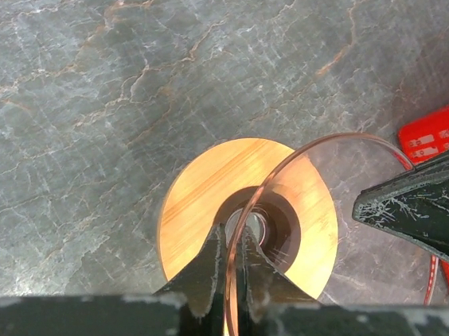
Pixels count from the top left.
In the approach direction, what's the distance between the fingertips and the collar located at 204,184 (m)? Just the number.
0.047

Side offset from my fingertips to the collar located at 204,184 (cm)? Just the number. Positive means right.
-1.7

